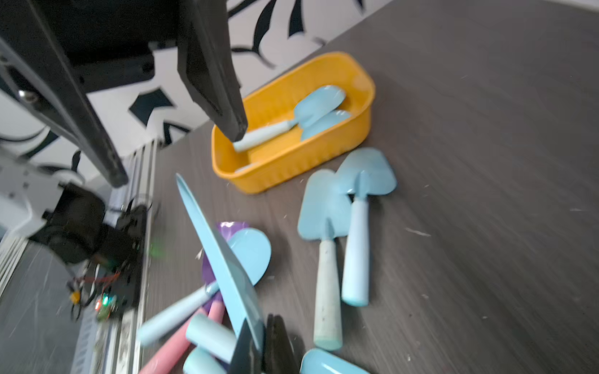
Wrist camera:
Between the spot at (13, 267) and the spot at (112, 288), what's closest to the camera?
spot at (112, 288)
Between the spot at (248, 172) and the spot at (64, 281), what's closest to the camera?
spot at (248, 172)
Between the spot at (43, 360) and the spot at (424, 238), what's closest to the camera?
spot at (424, 238)
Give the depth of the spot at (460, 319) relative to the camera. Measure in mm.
229
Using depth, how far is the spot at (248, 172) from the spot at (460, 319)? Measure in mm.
261
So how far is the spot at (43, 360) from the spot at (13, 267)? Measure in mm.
327
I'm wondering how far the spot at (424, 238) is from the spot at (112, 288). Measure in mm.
452
